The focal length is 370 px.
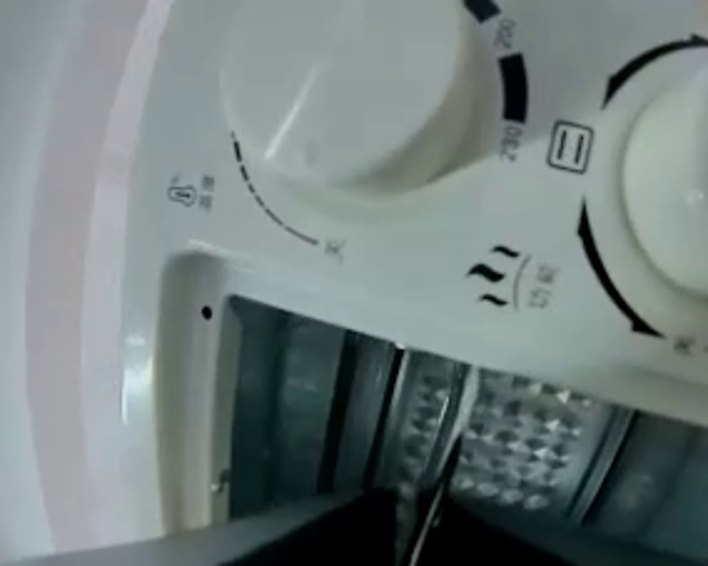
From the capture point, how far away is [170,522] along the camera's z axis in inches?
3.76

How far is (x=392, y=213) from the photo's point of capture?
0.063 metres

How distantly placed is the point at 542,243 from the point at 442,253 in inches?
0.65

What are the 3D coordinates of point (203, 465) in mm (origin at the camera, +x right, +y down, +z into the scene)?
(-43, 49, 95)

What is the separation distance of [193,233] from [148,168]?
0.020 m

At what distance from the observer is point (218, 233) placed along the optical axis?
0.076 m

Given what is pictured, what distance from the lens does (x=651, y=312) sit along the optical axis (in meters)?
0.050

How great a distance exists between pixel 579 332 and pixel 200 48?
0.093 metres

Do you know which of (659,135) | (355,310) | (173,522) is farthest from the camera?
(173,522)

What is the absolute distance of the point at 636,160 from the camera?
0.045 metres

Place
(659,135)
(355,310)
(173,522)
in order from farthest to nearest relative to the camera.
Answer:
(173,522) → (355,310) → (659,135)

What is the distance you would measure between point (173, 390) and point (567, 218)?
0.094m

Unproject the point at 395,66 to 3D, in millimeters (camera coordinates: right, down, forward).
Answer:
(5, -30, 48)

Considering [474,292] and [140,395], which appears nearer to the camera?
[474,292]

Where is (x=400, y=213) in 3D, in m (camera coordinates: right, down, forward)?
(0.008, -0.012, 0.063)

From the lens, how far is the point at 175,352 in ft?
0.286

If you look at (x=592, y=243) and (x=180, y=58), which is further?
(x=180, y=58)

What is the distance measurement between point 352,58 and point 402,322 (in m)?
0.044

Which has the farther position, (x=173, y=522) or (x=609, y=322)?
(x=173, y=522)

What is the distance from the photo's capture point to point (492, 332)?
2.41 inches

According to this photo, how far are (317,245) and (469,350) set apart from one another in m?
0.034

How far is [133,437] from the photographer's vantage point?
3.68 inches

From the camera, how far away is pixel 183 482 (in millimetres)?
94
